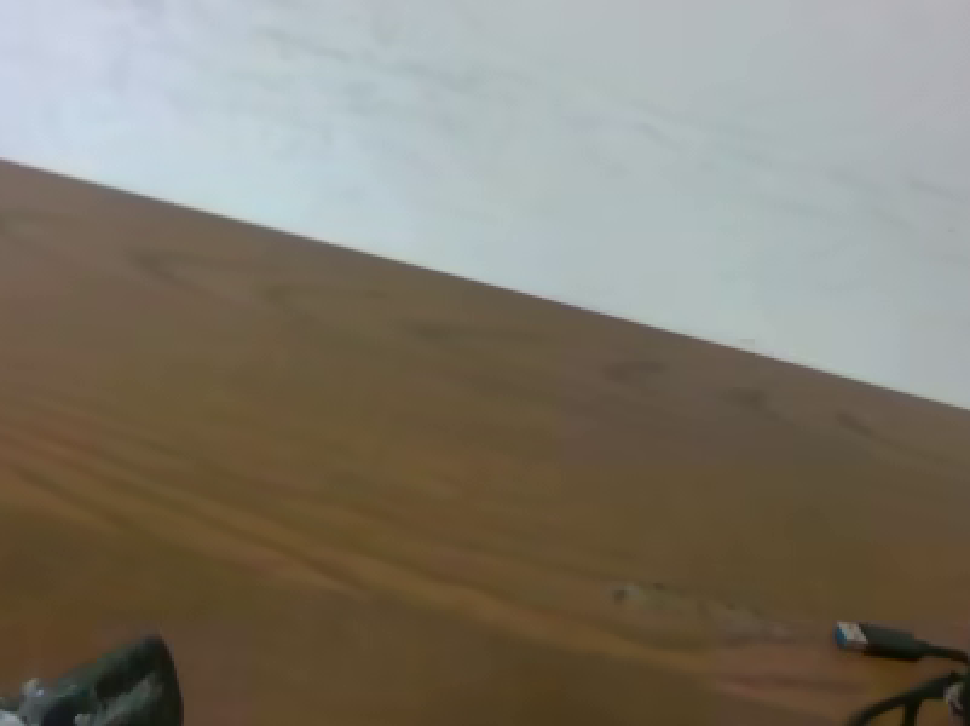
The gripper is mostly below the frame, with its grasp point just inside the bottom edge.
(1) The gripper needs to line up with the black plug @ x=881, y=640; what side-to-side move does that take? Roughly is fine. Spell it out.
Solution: right six inches
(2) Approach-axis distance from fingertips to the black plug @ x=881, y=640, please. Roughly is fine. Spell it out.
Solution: nine inches
